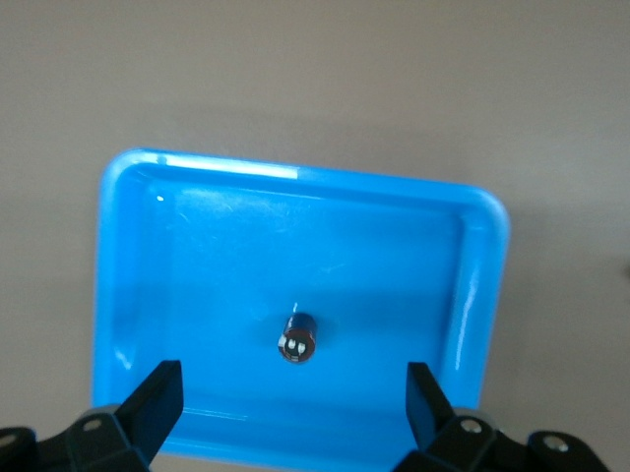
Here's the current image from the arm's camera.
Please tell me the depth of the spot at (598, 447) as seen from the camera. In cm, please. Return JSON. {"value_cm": 35.6}
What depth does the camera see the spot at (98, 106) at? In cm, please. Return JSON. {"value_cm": 32.8}
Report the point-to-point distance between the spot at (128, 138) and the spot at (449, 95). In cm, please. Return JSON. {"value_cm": 27.8}
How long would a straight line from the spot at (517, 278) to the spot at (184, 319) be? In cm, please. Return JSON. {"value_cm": 30.2}
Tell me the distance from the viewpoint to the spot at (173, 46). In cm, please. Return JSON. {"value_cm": 32.0}
